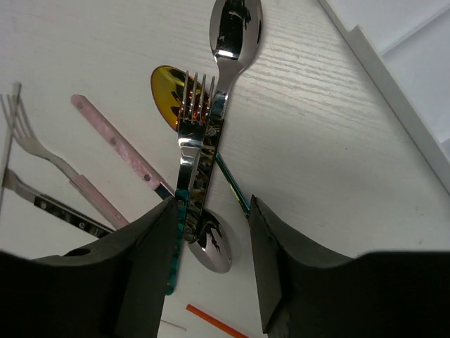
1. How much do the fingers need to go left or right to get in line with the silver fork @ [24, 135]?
20.2 centimeters left
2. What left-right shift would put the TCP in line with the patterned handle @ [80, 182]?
14.1 centimeters left
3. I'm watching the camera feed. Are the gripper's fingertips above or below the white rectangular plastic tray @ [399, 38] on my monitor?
below
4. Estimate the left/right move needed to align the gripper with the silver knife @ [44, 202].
18.2 centimeters left
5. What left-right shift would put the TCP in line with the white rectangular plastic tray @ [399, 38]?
12.8 centimeters right
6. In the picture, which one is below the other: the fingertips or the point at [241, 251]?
the point at [241, 251]
